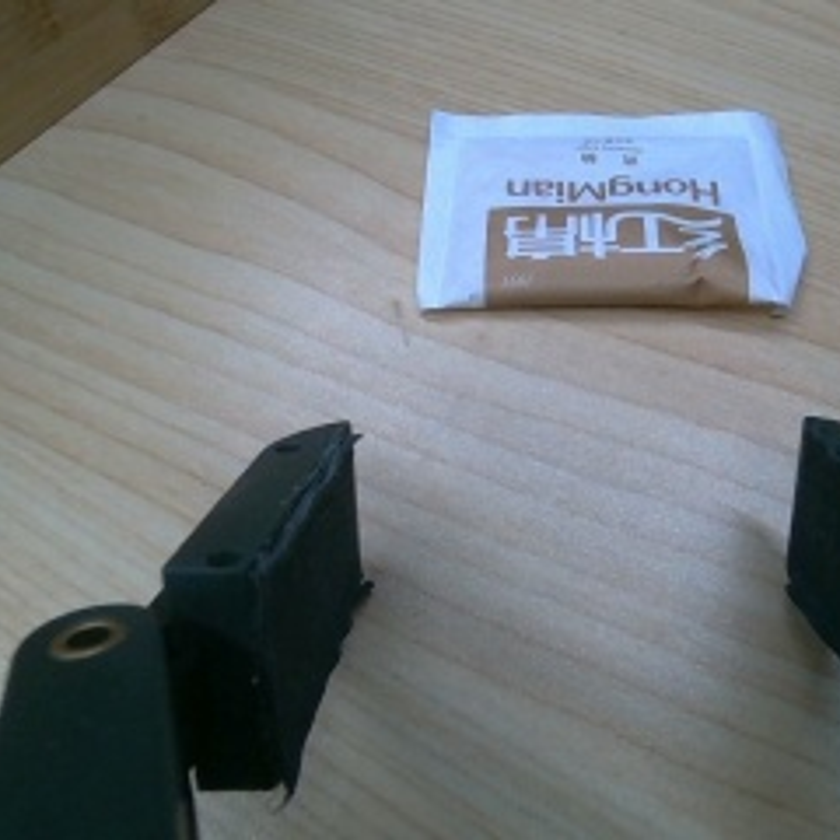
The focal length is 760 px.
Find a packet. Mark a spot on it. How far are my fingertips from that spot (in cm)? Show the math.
Where the fingertips would meet: at (573, 464), depth ≈ 11.2 cm
Packet: at (589, 211), depth ≈ 13.4 cm
Ahead = object depth - fingertip depth = 13.4 - 11.2 = 2.2 cm
Right of the fingertips ≈ 0.5 cm
Down from the fingertips ≈ -4.3 cm
Straight-line distance = √(ahead² + right² + down²) = √(2.2² + 0.5² + (-4.3)²) = 4.9 cm
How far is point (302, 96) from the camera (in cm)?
16.0
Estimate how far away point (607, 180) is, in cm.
13.9
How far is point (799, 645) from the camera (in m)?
0.10
